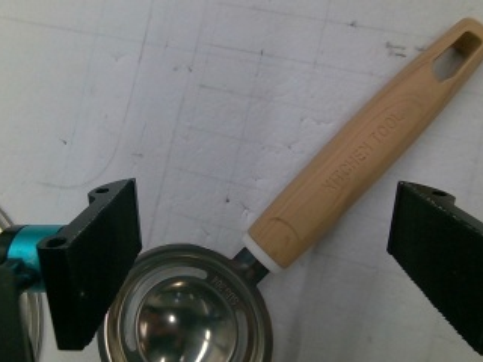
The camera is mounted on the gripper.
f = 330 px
- physical length of the light wooden handle: 12.1 centimeters.
- the light wooden handle measured width: 2.2 centimeters.
